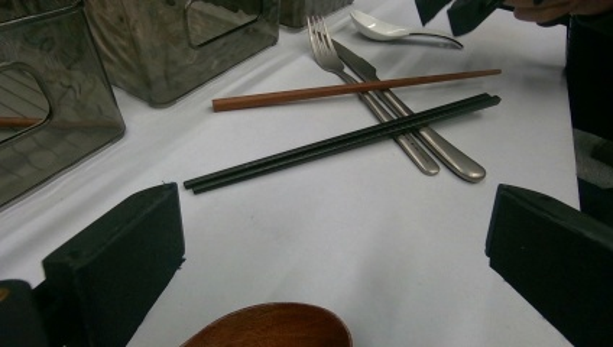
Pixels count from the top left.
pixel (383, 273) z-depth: 15.0 centimetres
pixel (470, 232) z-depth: 17.3 centimetres
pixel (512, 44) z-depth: 37.0 centimetres
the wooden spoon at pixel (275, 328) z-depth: 11.8 centimetres
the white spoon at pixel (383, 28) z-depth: 32.8 centimetres
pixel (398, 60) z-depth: 30.7 centimetres
